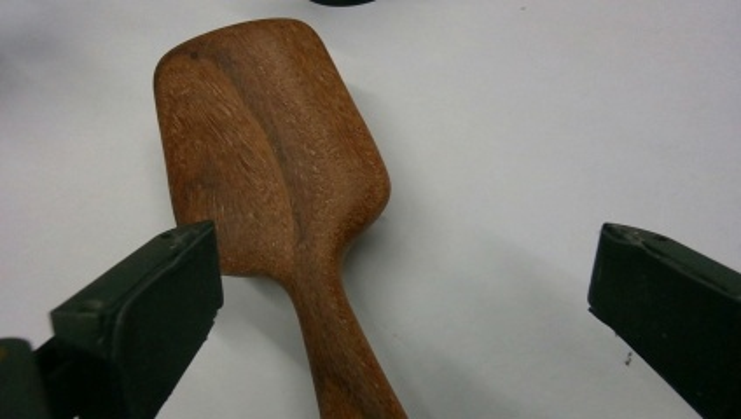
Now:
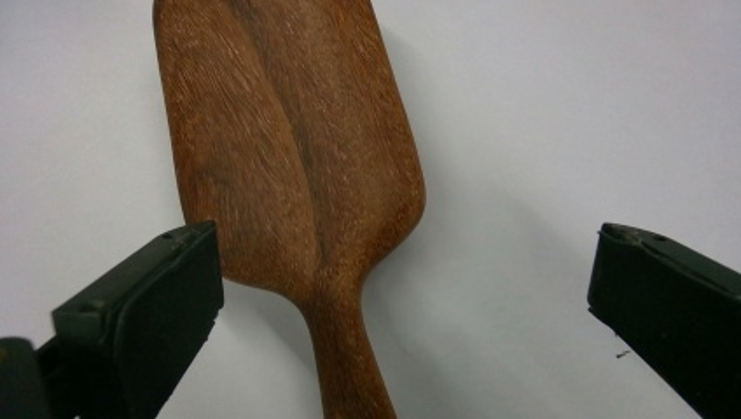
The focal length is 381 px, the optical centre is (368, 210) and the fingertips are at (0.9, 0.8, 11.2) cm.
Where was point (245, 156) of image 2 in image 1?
[228, 162]
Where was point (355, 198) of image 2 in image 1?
[325, 182]
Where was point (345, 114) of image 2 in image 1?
[311, 122]
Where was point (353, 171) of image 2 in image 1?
[322, 162]
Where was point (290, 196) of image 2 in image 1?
[268, 187]
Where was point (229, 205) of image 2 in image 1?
[216, 203]
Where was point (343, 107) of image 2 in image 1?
[309, 118]
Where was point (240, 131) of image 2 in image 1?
[224, 145]
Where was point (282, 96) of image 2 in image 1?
[258, 116]
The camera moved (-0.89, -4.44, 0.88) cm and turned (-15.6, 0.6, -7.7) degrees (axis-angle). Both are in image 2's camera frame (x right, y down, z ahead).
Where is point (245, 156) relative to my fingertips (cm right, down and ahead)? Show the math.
Same point in image 1: (228, 162)
Lens distortion: small
With the camera's turn undone = (228, 162) rotated by (15.6, -0.6, 7.7) degrees = (227, 29)
Parallax in y = 29 - 156 = -127 px
Pixels from centre = 29 - 210 = -181 px
Depth = (focal length · move down - pixels from centre · move ahead) / parallax = (381 · (-4.44) - (-181) · 0.88) / (-127) = (-1691.64 - (-159.28)) / (-127) = -1532.36 / (-127) = 12.1 cm
Right of the camera = (x - centre x) · depth / focal length = (245 - 368) · 12.1 / 381 = -3.9 cm
Down from the camera = (y - centre y) · depth / focal length = (156 - 210) · 12.1 / 381 = -1.7 cm
Offset = (right, down, depth) - fingertips = (-3.9, -1.7, 12.1) - (0.9, 0.8, 11.2) = (-4.8, -2.5, 0.9) cm
Would the fingertips close on that exact spot? no
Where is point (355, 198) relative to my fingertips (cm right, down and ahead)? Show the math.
Same point in image 1: (325, 182)
Lens distortion: small
With the camera's turn undone = (325, 182) rotated by (15.6, -0.6, 7.7) degrees = (330, 67)
Parallax in y = 67 - 198 = -131 px
Pixels from centre = 67 - 210 = -143 px
Depth = (focal length · move down - pixels from centre · move ahead) / parallax = (381 · (-4.44) - (-143) · 0.88) / (-131) = (-1691.64 - (-125.84)) / (-131) = -1565.8 / (-131) = 12.0 cm
Right of the camera = (x - centre x) · depth / focal length = (355 - 368) · 12.0 / 381 = -0.4 cm
Down from the camera = (y - centre y) · depth / focal length = (198 - 210) · 12.0 / 381 = -0.4 cm
Offset = (right, down, depth) - fingertips = (-0.4, -0.4, 12.0) - (0.9, 0.8, 11.2) = (-1.3, -1.2, 0.8) cm
Would the fingertips close on that exact spot? maybe
